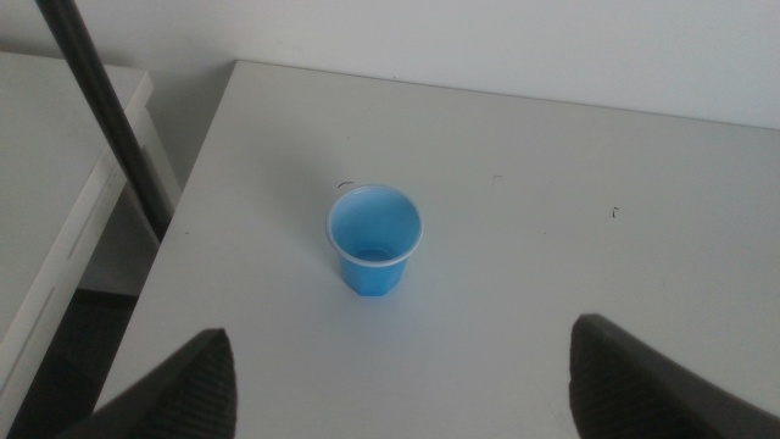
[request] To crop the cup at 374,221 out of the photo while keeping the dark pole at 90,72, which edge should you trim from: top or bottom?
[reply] Bottom.
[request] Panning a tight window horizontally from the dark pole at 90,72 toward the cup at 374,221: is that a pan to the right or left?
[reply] Right.
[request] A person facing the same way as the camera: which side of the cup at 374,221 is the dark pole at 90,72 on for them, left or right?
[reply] Left.
